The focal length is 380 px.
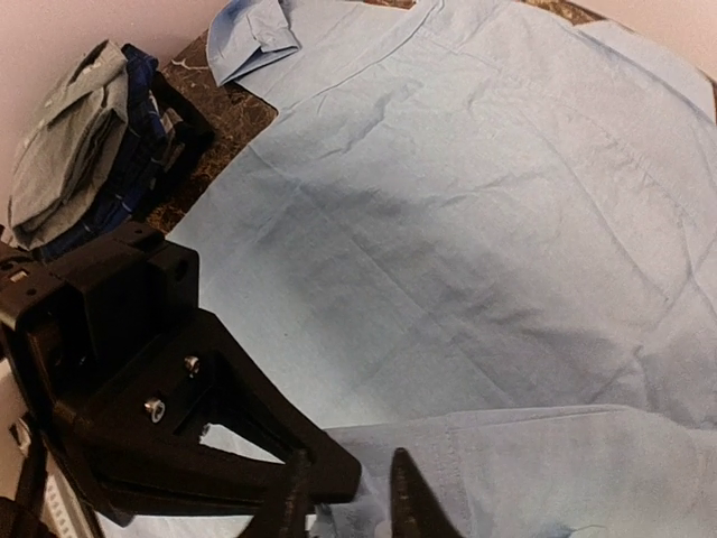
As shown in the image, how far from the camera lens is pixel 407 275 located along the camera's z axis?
26.0cm

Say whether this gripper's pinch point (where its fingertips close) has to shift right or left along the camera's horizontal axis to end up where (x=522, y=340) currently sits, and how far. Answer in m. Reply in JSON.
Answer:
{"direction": "right", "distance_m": 0.108}

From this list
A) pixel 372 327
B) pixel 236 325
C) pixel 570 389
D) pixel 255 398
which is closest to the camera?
pixel 255 398

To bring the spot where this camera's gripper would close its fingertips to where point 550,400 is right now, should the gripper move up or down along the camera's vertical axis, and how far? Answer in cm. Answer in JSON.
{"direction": "down", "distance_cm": 2.7}

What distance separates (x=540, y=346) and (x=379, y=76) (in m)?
0.275

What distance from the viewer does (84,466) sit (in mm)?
85

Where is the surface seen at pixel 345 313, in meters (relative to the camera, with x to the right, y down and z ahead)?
(-0.002, 0.030, 0.266)

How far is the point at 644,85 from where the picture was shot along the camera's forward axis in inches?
9.11

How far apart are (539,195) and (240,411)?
233 mm

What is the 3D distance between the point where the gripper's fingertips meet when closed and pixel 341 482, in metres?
0.012

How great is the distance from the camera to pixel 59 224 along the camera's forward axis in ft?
1.035

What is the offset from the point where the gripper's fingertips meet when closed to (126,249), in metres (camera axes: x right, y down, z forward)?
(-0.067, -0.058, 0.009)

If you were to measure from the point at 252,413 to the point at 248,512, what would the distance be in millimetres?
34

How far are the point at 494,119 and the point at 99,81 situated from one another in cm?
37.6

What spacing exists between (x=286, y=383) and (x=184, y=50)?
54.3 cm

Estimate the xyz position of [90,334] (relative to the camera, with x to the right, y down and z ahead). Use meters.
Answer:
(-0.071, 0.018, 0.088)

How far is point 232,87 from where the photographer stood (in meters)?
0.413

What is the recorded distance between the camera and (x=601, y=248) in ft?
0.718

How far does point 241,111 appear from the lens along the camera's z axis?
0.389 metres

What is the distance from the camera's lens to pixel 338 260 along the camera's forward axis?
281mm

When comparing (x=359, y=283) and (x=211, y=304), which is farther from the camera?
(x=211, y=304)

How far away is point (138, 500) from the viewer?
0.090 meters

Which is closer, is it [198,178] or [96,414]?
[96,414]

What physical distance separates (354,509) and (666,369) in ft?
0.694

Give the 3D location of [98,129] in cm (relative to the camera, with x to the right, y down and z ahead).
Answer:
(-23.7, -13.2, 29.3)

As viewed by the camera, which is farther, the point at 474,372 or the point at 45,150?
the point at 45,150

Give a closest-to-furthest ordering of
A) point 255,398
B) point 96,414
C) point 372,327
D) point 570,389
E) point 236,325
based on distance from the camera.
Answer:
point 96,414
point 255,398
point 570,389
point 372,327
point 236,325
